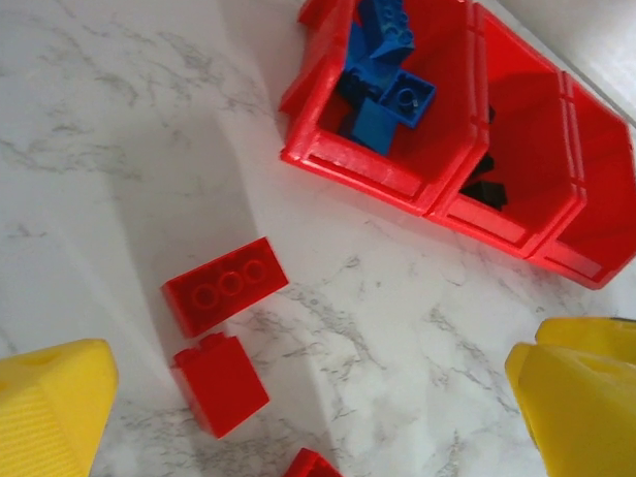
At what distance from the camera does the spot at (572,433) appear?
approximately 0.078 m
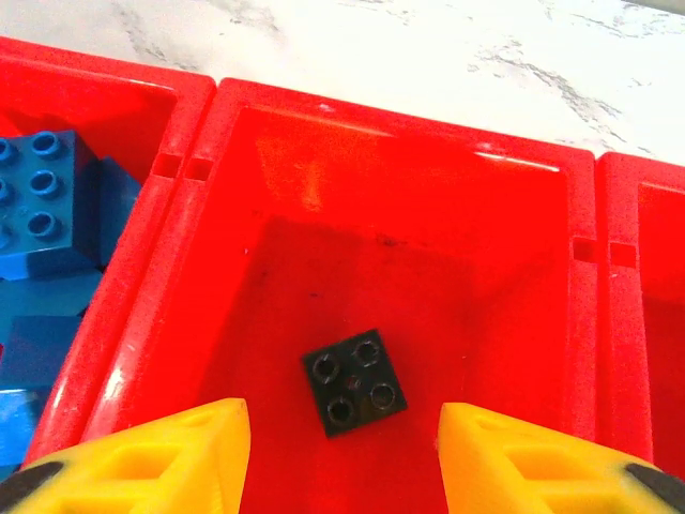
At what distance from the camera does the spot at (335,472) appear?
approximately 0.164 m
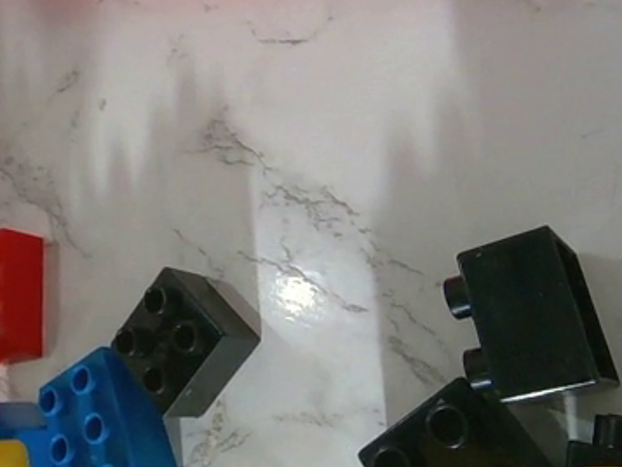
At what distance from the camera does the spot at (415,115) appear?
approximately 0.195 m
